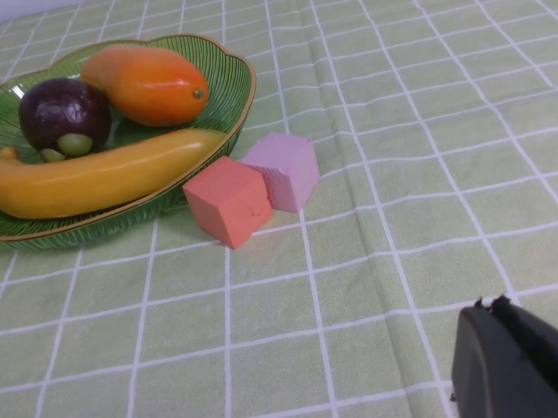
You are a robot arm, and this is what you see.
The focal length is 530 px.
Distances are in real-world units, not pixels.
As the crow flies, the spot at (542, 44) to the spot at (125, 108) is 321 millimetres.
The z-distance from the camera to the spot at (361, 318) is 260 millimetres.
The estimated depth of the spot at (447, 237) from the camera is 287 millimetres.
Measured from the camera, the spot at (238, 111) is 394 millimetres away.
In this image, the depth of the spot at (233, 135) is roughly 337 millimetres.
Of the spot at (542, 44) and the spot at (64, 355), the one nearer the lens is the spot at (64, 355).
As the crow flies, the spot at (233, 135) to the spot at (64, 355) is 161 millimetres.
The camera is separated from the spot at (125, 108) by 389 millimetres.
